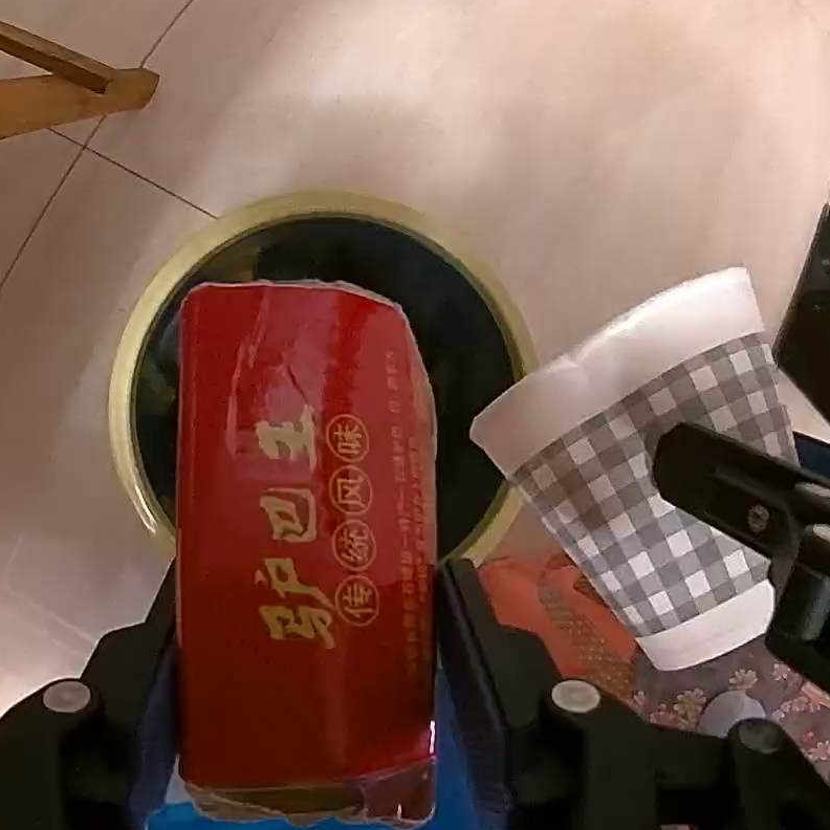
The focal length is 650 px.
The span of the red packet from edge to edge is 43 millimetres.
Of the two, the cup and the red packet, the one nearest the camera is the red packet.
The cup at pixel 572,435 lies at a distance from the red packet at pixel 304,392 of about 84 millimetres.
